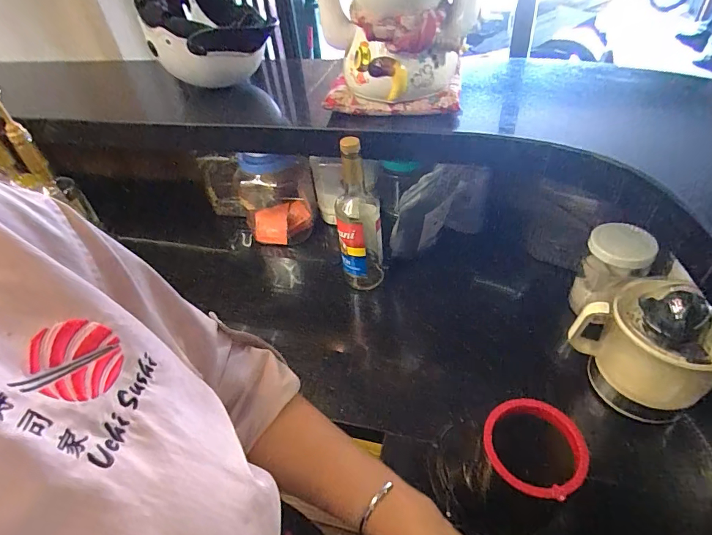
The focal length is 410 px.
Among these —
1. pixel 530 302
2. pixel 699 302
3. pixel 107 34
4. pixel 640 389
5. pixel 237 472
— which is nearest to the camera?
pixel 237 472

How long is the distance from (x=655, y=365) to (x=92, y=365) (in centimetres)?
66.7

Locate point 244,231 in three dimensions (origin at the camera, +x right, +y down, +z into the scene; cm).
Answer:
(-29.7, -9.7, 111.4)

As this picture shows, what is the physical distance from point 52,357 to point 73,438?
0.038 metres

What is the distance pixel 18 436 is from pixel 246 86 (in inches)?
31.11

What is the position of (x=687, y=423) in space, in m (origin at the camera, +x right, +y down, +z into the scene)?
(0.452, 0.212, 0.561)

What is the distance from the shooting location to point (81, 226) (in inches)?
9.52

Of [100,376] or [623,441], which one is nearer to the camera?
[100,376]

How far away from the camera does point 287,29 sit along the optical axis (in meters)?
1.829

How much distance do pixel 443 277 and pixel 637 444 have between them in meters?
0.435

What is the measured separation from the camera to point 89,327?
196 mm

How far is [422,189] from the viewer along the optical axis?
629 millimetres

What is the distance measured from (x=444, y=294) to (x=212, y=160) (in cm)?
62.4

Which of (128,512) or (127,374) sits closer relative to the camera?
(128,512)

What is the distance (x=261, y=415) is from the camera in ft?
1.228

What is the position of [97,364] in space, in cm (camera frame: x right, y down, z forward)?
(-11.8, 4.4, 19.2)

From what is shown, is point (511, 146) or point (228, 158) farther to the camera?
point (228, 158)

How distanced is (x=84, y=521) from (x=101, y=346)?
7.3 centimetres

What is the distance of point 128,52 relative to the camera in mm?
1682

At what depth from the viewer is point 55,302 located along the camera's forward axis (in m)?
0.192

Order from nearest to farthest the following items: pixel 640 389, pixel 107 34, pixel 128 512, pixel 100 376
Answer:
pixel 128 512
pixel 100 376
pixel 640 389
pixel 107 34

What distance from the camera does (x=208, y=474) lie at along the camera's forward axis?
0.197 meters

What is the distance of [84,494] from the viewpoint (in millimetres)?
157
